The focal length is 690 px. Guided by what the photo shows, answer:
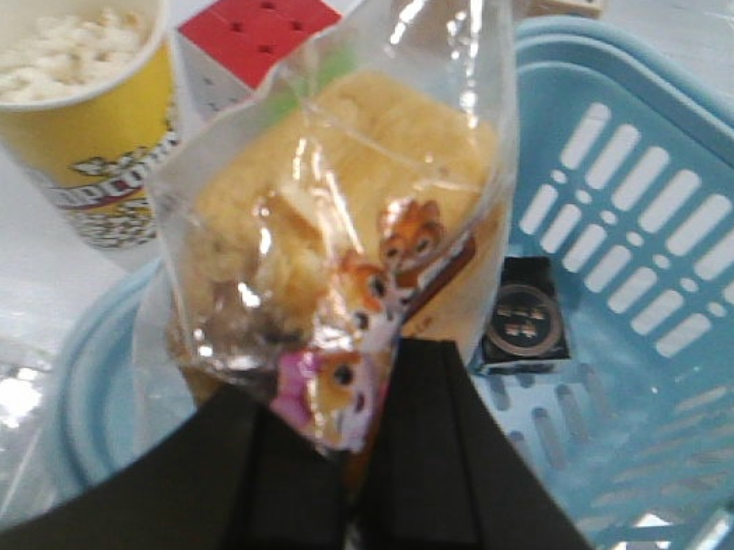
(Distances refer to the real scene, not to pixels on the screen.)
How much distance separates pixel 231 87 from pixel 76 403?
0.266 metres

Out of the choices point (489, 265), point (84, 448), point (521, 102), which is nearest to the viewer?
point (489, 265)

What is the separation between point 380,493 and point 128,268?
0.432 meters

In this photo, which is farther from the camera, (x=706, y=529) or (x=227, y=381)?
(x=706, y=529)

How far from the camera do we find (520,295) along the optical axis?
0.441 m

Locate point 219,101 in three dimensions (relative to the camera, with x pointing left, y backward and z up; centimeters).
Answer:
(10.5, -48.1, 12.3)

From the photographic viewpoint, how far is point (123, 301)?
0.876ft

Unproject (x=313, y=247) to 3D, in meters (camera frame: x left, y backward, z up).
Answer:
(0.008, -0.099, 0.004)

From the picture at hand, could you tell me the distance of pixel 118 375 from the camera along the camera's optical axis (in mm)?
270

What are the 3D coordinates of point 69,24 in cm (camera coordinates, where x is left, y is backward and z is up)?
(15.5, -35.1, 13.1)

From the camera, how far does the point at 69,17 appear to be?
0.352 metres

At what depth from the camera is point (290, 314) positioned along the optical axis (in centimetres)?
9.5

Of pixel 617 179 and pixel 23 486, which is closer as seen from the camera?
pixel 617 179

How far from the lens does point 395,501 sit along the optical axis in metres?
0.077

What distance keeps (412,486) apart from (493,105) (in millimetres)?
79

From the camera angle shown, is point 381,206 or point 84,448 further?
point 84,448

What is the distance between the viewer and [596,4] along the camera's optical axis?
48.4 cm

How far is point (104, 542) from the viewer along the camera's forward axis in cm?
6.5

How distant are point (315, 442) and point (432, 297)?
42 millimetres

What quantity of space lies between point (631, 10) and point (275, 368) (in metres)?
0.620

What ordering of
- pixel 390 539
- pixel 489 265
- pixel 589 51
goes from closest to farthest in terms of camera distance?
pixel 390 539 → pixel 489 265 → pixel 589 51

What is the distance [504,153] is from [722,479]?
0.211 metres

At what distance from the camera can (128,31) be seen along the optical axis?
0.353m
